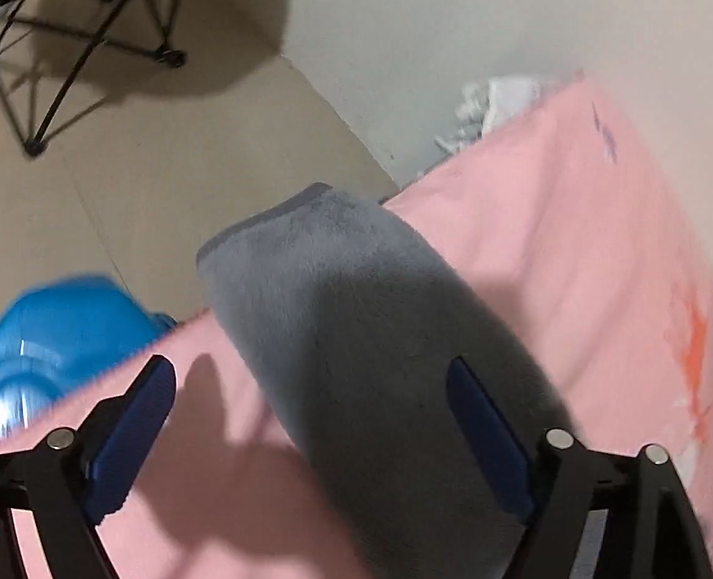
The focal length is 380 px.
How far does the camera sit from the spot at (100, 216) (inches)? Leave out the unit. 23.6
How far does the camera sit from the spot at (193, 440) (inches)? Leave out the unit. 4.9
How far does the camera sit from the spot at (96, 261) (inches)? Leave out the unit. 22.9
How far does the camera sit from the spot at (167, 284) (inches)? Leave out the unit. 24.7
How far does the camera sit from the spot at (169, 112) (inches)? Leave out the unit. 27.8
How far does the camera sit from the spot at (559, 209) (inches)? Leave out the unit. 9.6
